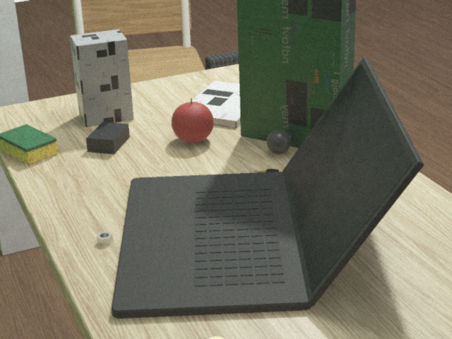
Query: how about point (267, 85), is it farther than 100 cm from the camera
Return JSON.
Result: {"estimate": true}
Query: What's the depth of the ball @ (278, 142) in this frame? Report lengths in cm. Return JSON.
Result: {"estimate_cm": 141}
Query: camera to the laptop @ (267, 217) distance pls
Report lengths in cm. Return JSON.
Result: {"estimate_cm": 122}
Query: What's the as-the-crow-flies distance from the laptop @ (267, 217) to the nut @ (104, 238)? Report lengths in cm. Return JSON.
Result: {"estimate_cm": 23}
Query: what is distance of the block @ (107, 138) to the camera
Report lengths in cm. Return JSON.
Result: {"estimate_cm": 145}
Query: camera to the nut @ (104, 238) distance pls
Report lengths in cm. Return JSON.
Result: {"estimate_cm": 119}
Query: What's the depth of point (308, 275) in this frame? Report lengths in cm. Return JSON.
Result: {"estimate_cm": 107}
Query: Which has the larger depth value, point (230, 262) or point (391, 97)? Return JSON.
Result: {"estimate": "point (391, 97)"}
